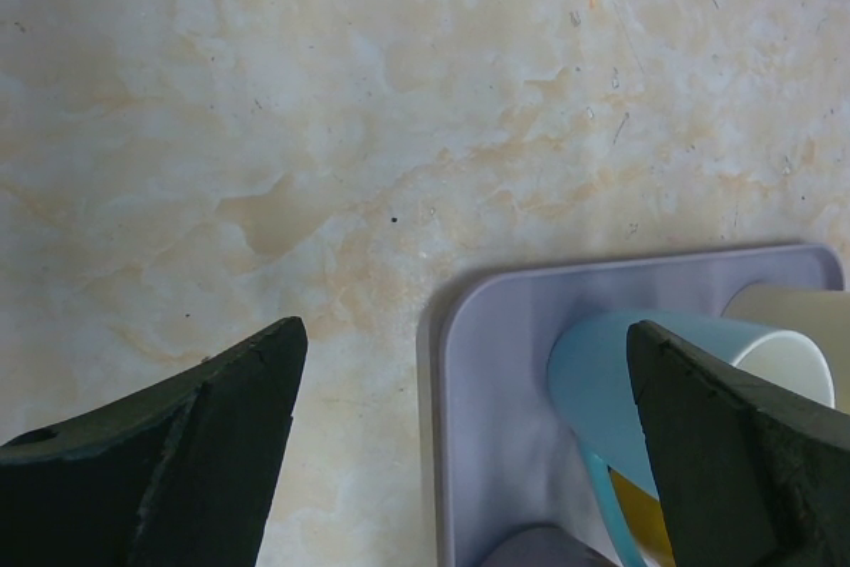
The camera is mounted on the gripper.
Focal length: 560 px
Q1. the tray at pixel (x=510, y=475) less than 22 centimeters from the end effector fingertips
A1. Yes.

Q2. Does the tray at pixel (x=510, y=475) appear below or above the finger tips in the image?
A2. Below.

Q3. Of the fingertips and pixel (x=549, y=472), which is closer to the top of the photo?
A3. The fingertips.

